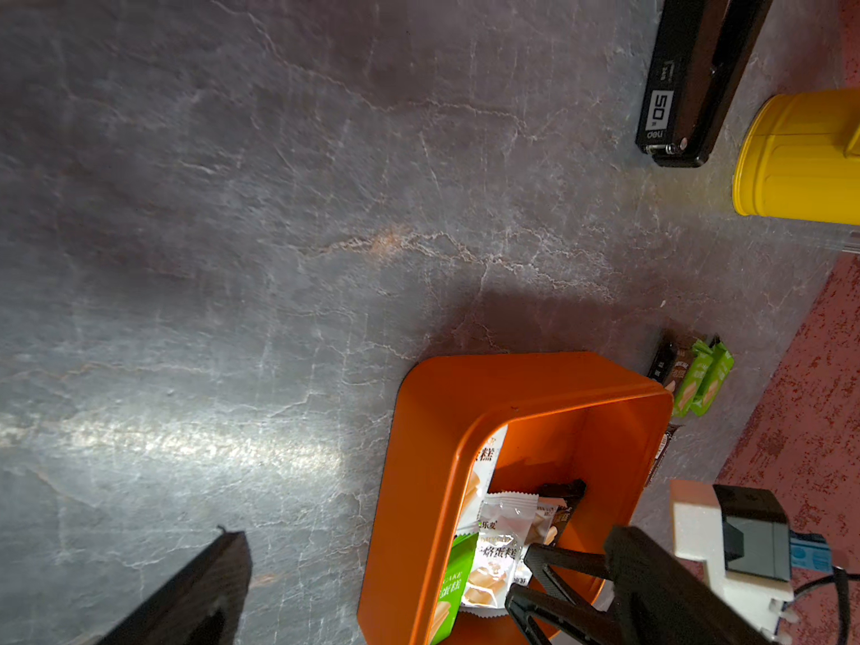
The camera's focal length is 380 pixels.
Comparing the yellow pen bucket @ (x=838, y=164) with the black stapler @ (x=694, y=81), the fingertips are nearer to the black stapler.
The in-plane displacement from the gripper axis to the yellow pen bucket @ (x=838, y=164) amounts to 28.5 cm to the right and 6.8 cm up.
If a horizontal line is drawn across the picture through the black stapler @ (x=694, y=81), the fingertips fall below it.
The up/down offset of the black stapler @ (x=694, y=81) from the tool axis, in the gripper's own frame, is 11.1 cm up.
